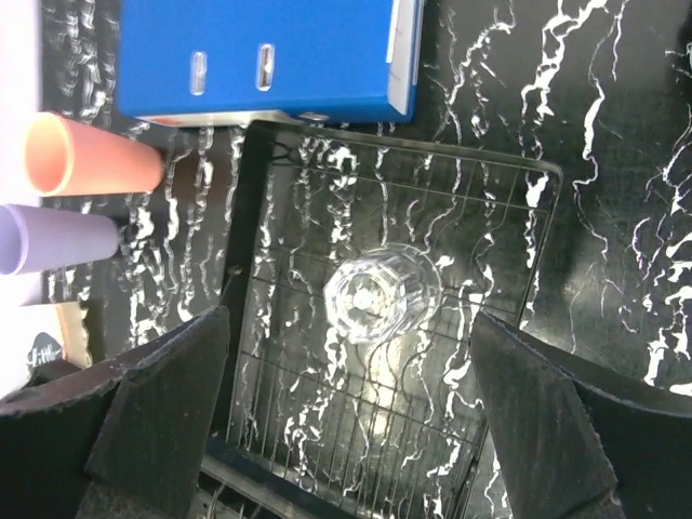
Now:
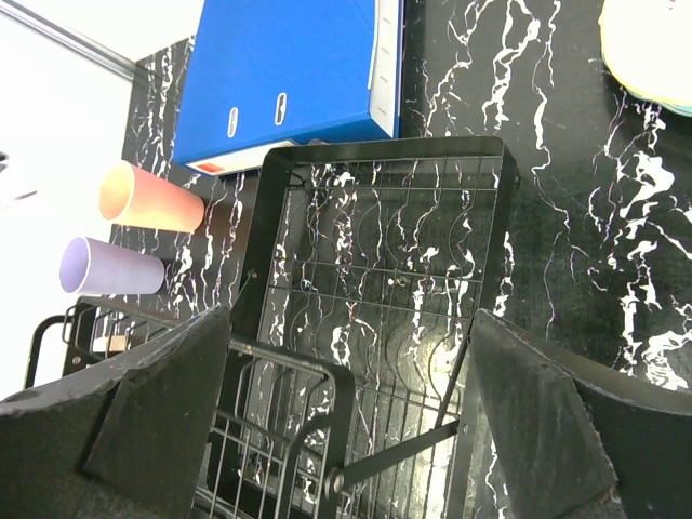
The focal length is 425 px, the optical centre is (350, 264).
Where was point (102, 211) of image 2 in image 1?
[31, 178]
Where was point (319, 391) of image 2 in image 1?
[312, 390]
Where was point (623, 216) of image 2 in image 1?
[669, 256]
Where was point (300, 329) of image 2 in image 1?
[288, 323]
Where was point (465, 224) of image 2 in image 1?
[487, 236]
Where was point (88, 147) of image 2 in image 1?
out of view
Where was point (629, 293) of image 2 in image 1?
[660, 339]
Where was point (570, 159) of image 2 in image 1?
[620, 178]
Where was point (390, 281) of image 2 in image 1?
hidden
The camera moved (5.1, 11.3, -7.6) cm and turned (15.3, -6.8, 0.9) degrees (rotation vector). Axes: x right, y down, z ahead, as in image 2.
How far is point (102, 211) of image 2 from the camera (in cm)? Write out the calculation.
Same point in image 1: (31, 178)
Lens distortion: small
With the camera's turn undone = (31, 178) rotated by (-15.3, 6.8, -0.9) degrees = (107, 299)
Parallax in y = 299 - 211 = 88 px
Pixels from centre = 299 - 264 = 35 px
Depth = (focal length × move down - pixels from centre × move ahead) / parallax = (425 × 11.3 - 35 × (-7.6)) / 88 = (4802.5 - (-266)) / 88 = 5068.5 / 88 = 57.6 cm
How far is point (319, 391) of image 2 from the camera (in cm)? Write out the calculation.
Same point in image 1: (312, 390)
Lens distortion: small
With the camera's turn undone = (312, 390) rotated by (-15.3, 6.8, -0.9) degrees = (364, 527)
Parallax in y = 527 - 391 = 136 px
Pixels from centre = 527 - 264 = 263 px
Depth = (focal length × move down - pixels from centre × move ahead) / parallax = (425 × 11.3 - 263 × (-7.6)) / 136 = (4802.5 - (-1998.8)) / 136 = 6801.3 / 136 = 50.0 cm
